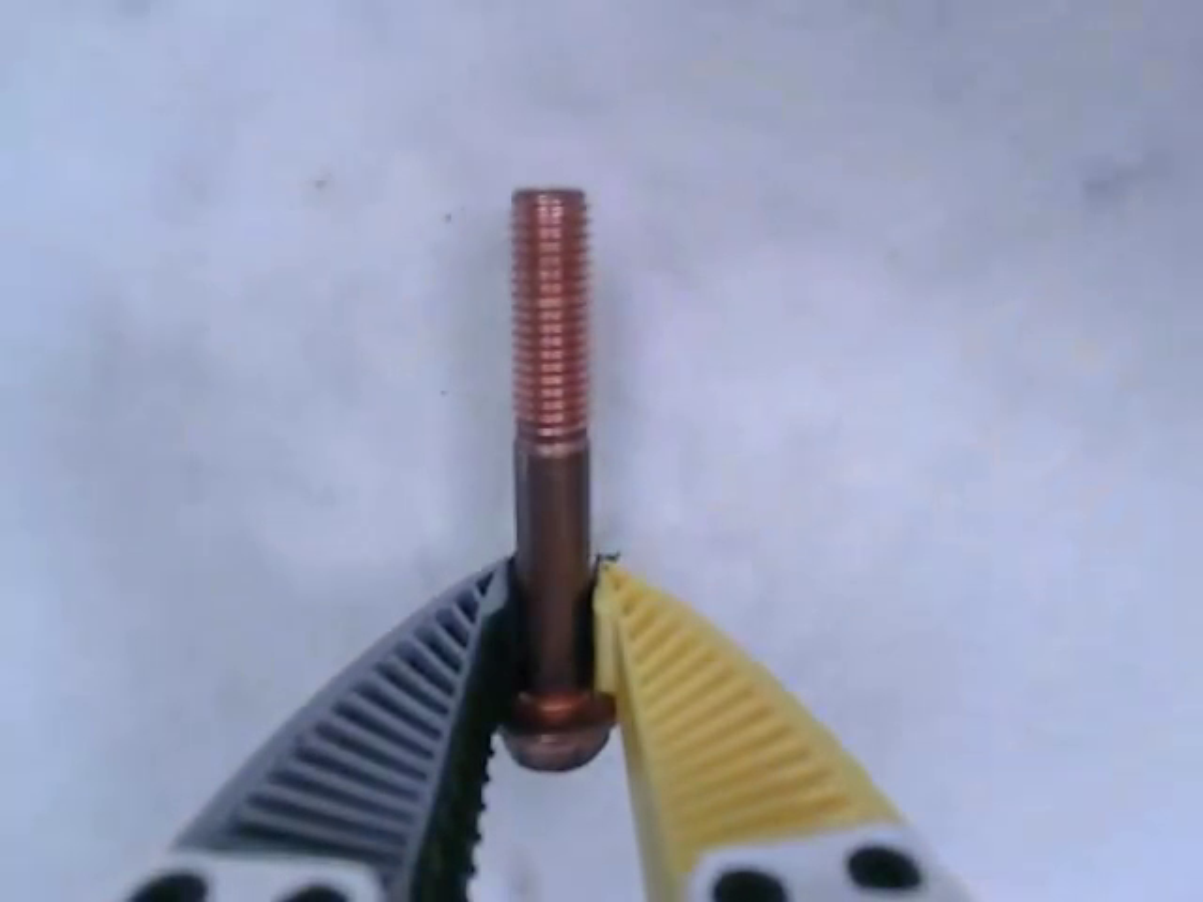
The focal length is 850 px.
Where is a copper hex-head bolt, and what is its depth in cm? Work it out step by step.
Position in the image: (557, 728)
Endpoints: (558, 190), (558, 769)
Size in pixels = 769 - 190 = 579 px
True size: about 8.1 cm
Depth = focal length * true size / size in pixels = 850 * 8.1 / 579 = 11.9 cm
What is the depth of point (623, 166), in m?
0.129
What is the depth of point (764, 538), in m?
0.148
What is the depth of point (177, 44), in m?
0.130
